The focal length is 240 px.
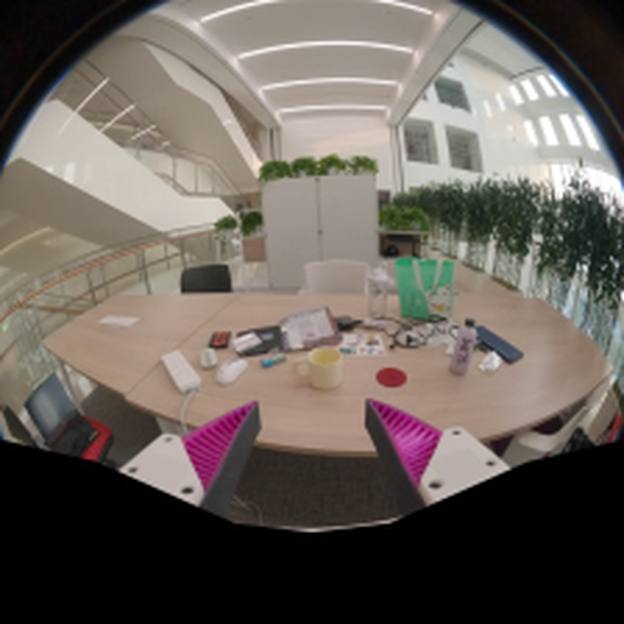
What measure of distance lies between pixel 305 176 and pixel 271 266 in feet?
4.488

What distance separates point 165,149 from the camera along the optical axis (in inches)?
133.56

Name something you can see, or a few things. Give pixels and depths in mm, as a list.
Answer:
- pale cup (327, 366): 609 mm
- green jug (419, 285): 961 mm
- counter (126, 349): 839 mm
- small dark bottle (463, 346): 598 mm

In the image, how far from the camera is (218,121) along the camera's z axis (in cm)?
390.7

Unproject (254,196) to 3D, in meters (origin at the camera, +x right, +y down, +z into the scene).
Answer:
(-1.835, -3.573, 6.876)

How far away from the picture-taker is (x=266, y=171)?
2.949 metres

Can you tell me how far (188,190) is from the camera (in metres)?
4.283

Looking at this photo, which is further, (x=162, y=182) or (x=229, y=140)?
(x=229, y=140)

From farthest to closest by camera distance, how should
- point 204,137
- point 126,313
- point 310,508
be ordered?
point 204,137 → point 126,313 → point 310,508

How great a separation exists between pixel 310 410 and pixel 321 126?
28.283 feet

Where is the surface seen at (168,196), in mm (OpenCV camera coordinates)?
(-2753, -2169, 3628)

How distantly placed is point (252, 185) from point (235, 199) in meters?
0.748

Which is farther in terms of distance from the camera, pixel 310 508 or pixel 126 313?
pixel 126 313

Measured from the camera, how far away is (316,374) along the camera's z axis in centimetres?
62.7

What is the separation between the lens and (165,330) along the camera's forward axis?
40.57 inches

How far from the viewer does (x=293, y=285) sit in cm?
349.5

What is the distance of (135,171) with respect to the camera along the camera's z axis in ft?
8.695

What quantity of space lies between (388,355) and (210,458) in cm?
75.8
